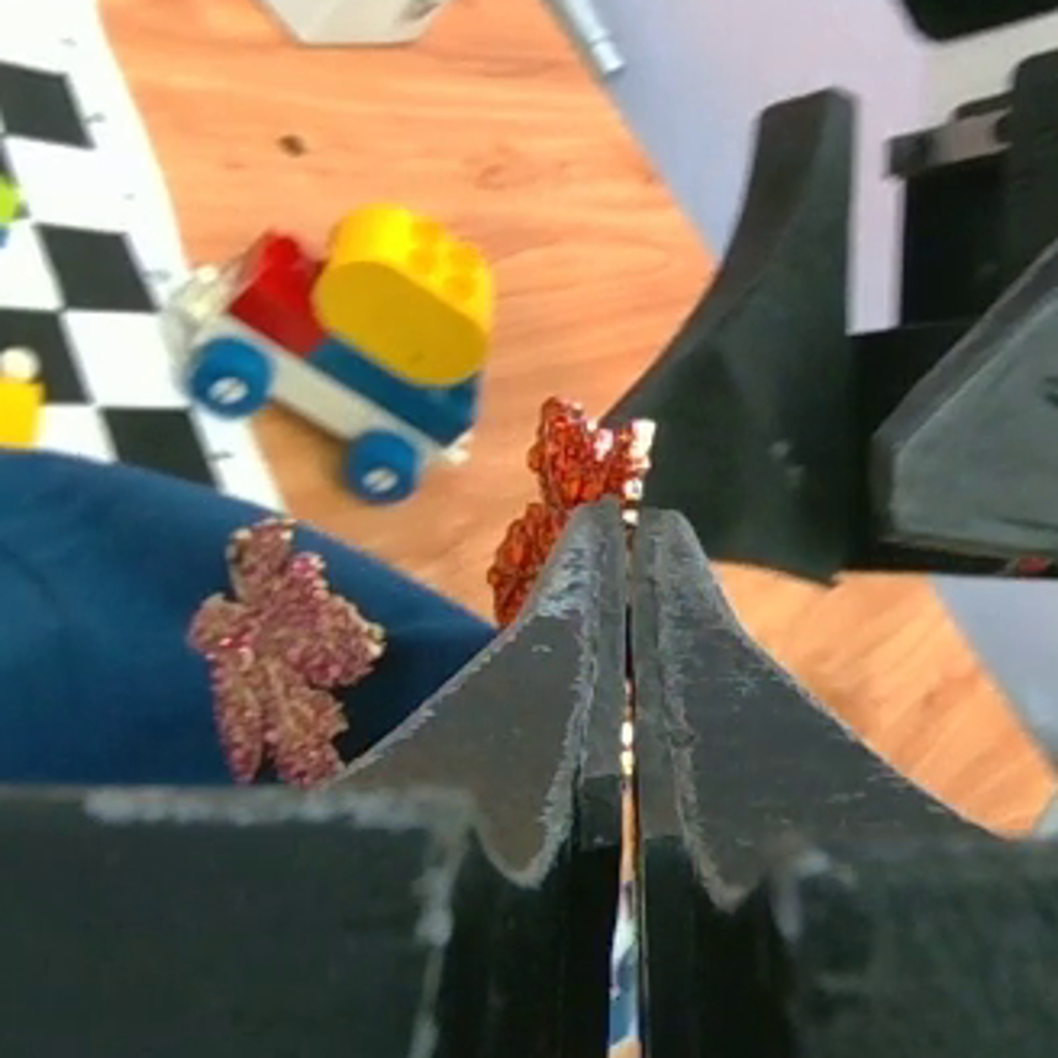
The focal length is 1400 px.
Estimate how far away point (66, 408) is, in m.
0.436
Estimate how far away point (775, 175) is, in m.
0.287
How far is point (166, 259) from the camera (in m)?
0.505
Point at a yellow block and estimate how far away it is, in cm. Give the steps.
Pixel: (404, 285)
Opposite edges: (331, 246), (488, 342)
Apparent size = √((488 - 331)² + (342 - 246)²) = 184 px
Physical size ≈ 6.1 cm
Distance from the camera = focal length × physical size / apparent size = 1400 × 6.1 / 184 = 46.4 cm
